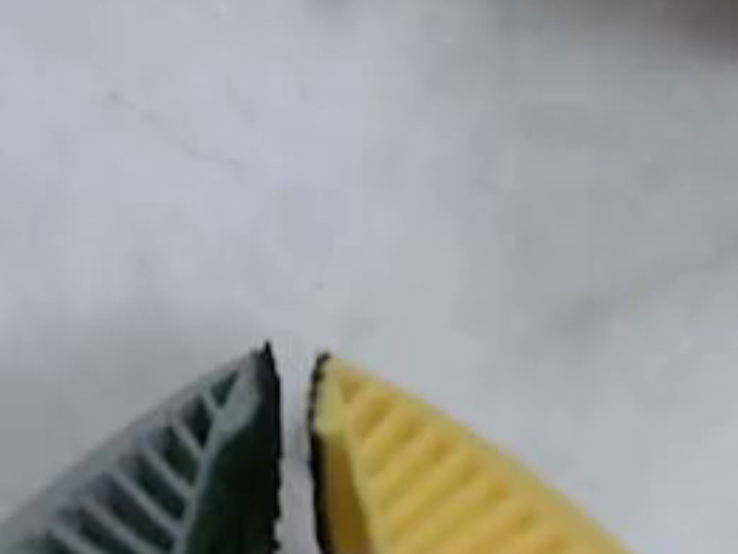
Determine the distance from the surface at column 86, row 77 to the surface at column 451, row 66. Roughly is fine.
5 centimeters
I want to know how far the surface at column 86, row 77 is from the camera. Roughly is fine.
17 centimeters
What's the camera depth reading for the surface at column 137, row 105? Roughly is fine.
17 centimeters
Is the surface at column 185, row 202 at less than 30 centimeters from the camera?
yes
What's the depth of the surface at column 86, row 49 in this frame? Roughly is fine.
17 centimeters
how far away is the surface at column 137, row 105 from the surface at column 465, row 233
Roughly is fine.
5 centimeters
